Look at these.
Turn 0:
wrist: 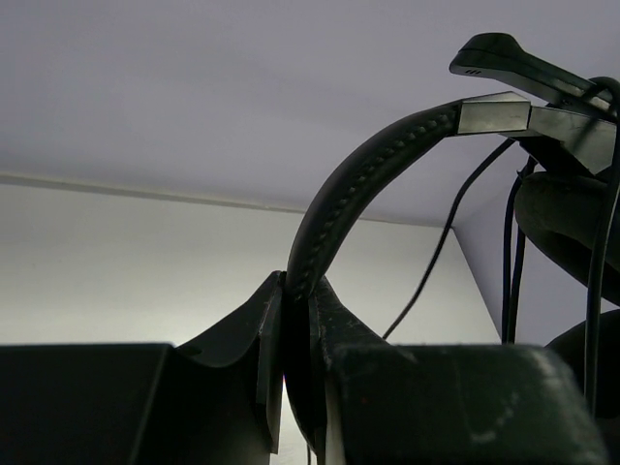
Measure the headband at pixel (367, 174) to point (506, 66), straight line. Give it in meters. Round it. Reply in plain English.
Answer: It's about 0.06 m.
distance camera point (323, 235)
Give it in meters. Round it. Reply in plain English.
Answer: It's 0.11 m away.
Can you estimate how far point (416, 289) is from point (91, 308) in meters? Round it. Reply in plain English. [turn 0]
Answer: ~0.62 m
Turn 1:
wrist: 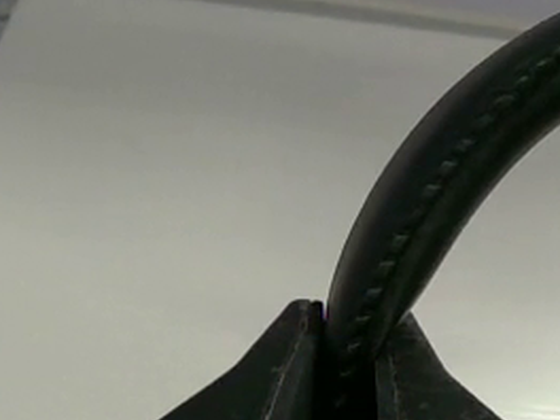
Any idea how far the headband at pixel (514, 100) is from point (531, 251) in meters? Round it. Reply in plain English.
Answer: It's about 0.42 m.
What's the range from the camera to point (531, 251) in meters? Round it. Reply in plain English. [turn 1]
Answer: That's 0.51 m.
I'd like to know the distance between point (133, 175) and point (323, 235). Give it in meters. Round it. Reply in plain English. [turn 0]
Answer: It's about 0.61 m.
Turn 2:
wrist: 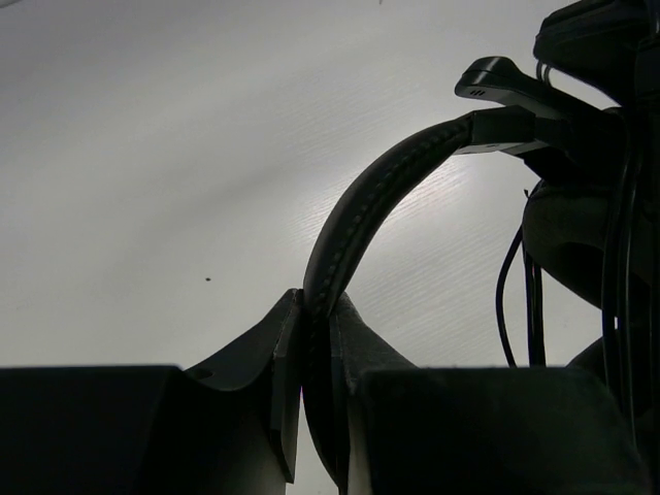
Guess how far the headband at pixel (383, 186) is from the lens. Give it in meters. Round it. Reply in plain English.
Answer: I'd say 0.12 m.
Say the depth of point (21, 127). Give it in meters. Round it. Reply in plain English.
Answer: It's 0.43 m away.
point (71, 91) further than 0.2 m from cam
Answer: yes
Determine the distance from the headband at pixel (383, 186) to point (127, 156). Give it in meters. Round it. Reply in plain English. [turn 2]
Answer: approx 0.39 m
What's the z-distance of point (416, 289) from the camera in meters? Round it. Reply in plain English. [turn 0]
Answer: Depth: 0.83 m.
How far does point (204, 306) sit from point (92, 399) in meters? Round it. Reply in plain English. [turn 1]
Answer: approx 0.09 m
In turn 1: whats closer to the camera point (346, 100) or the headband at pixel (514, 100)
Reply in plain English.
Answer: It's the headband at pixel (514, 100).
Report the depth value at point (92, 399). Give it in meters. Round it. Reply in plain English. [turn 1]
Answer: That's 0.51 m.
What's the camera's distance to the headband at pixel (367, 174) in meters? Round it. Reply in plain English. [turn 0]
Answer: I'd estimate 0.11 m.
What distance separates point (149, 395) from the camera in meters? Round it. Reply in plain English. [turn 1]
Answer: About 0.50 m.
